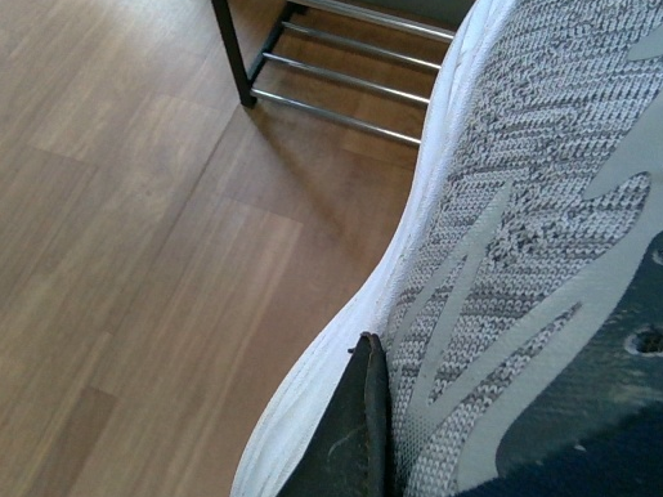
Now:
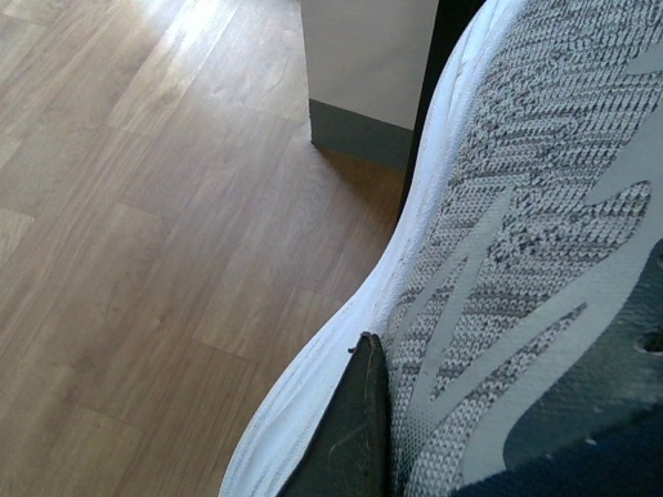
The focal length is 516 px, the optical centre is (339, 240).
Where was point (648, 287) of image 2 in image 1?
on the gripper
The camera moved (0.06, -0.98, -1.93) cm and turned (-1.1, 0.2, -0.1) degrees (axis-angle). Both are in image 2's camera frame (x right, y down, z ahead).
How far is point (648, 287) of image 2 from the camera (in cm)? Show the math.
In image 1: it moves with the camera, so can't triangulate
Estimated depth ≈ 6.4 cm
